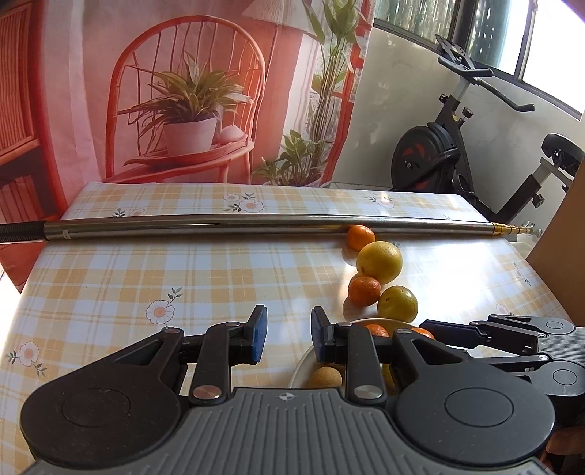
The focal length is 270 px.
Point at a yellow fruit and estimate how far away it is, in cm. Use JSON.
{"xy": [378, 261], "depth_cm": 31.1}
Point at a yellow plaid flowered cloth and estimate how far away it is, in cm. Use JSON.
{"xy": [94, 297], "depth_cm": 25.0}
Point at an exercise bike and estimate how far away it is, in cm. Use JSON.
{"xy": [429, 159], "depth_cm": 118.4}
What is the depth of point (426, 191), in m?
1.230
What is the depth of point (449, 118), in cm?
102.9
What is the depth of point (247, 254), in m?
0.347
